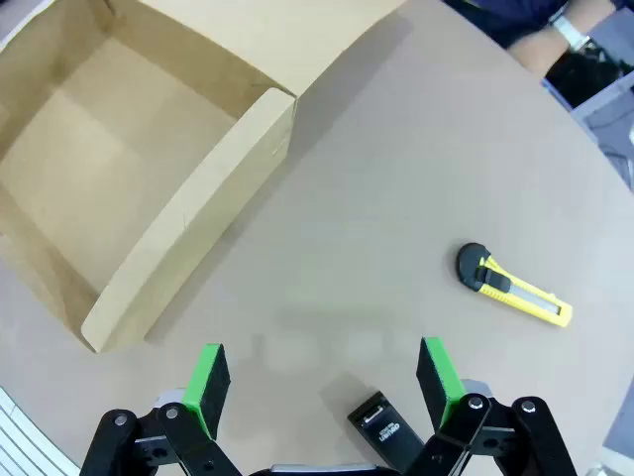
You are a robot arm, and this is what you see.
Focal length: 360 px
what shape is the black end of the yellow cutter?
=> It's rounded, roughly like a disc.
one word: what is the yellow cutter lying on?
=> Table
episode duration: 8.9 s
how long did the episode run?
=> The episode ran for 8.9 s.
From where the camera stands, is pixel column 222, row 36 or the yellow knife at column 515, row 291 closer?
=> pixel column 222, row 36
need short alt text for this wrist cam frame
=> Gripper over a table with open cardboard box and cutter
